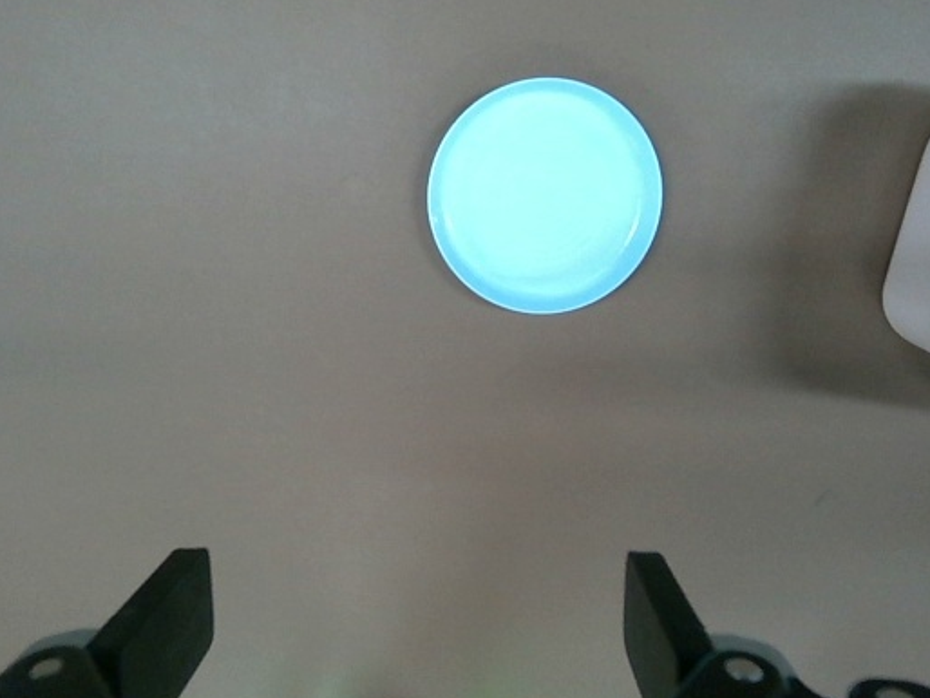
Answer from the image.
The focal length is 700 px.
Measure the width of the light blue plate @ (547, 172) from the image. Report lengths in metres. About 0.18 m across.
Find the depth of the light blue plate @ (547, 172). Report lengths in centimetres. 56 cm, roughly.
